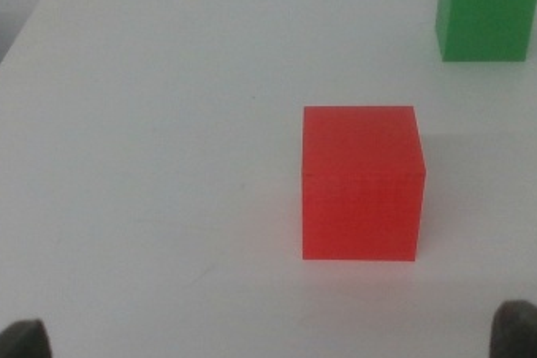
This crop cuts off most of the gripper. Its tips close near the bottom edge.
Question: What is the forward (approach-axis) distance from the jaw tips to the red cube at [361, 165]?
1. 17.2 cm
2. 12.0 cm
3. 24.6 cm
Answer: 1.

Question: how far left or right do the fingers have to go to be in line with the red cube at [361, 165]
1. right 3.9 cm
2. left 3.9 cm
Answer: 1.

